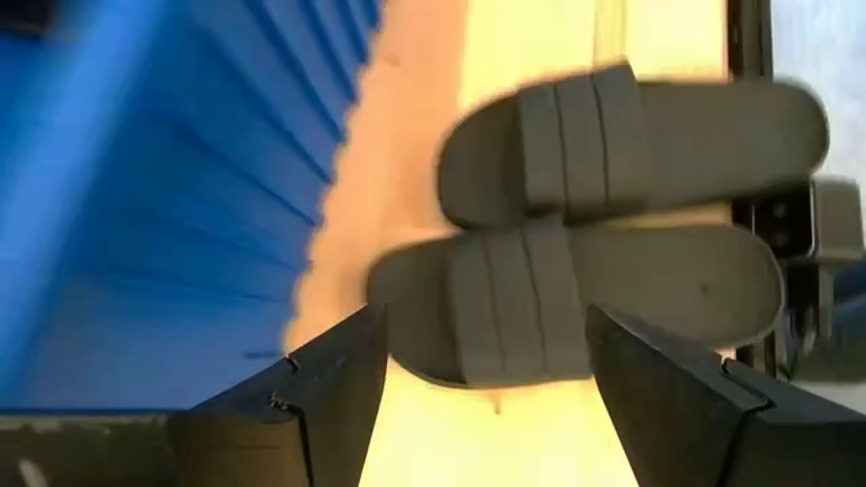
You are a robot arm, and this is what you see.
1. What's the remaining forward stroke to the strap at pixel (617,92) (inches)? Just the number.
7
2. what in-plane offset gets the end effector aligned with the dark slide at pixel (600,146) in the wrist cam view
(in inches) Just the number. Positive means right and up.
(3, 1)
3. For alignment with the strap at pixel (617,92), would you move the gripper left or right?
right
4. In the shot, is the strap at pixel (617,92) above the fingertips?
yes
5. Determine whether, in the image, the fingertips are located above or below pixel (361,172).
below
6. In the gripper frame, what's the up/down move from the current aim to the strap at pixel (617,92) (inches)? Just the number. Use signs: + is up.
2
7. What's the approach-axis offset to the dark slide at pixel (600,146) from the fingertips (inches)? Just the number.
6
